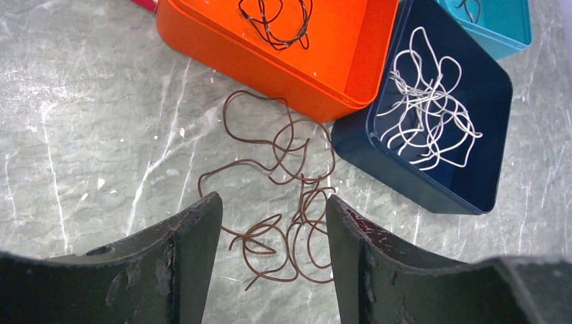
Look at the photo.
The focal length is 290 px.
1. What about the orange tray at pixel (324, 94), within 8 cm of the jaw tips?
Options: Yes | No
No
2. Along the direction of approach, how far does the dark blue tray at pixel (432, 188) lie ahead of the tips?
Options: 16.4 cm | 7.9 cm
7.9 cm
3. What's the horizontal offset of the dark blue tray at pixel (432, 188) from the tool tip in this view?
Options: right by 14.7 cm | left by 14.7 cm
right by 14.7 cm
